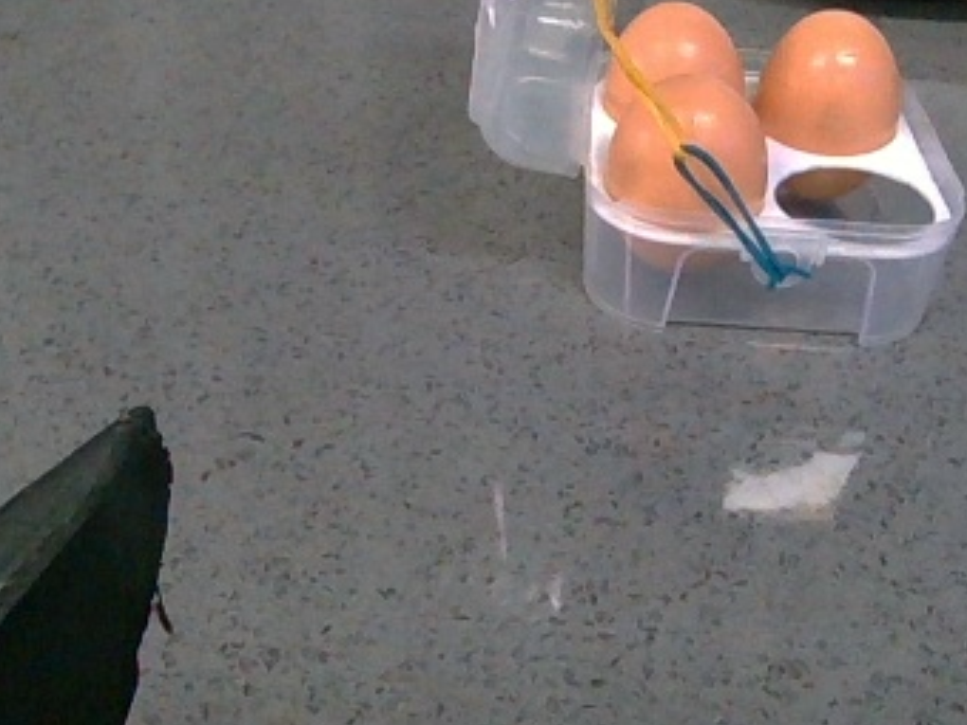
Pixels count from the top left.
Width-wise, the egg at <829, 95> comes in at 4.0 cm.
